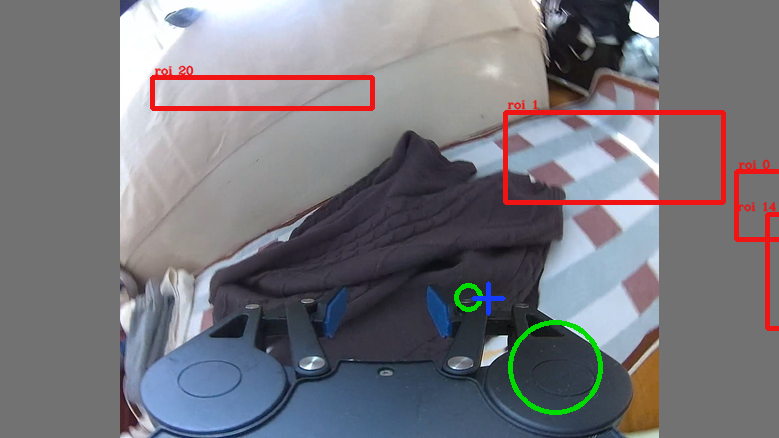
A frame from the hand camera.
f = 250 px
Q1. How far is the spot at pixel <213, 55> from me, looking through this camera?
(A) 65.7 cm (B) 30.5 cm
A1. B

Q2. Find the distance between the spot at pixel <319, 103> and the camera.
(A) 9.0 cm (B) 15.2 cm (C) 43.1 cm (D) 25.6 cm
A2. C

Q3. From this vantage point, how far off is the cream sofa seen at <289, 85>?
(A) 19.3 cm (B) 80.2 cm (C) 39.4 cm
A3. C

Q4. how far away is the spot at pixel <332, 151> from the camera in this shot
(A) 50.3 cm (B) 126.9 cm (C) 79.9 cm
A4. A

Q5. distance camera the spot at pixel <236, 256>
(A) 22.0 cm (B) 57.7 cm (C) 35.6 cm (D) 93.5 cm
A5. B

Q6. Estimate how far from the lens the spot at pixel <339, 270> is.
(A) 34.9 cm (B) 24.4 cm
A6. A

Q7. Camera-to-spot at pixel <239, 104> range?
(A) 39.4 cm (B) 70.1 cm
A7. A

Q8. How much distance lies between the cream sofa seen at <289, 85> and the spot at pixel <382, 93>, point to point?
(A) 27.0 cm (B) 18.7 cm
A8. B

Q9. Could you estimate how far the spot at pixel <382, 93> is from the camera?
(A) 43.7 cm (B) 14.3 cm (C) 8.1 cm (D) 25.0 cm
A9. A

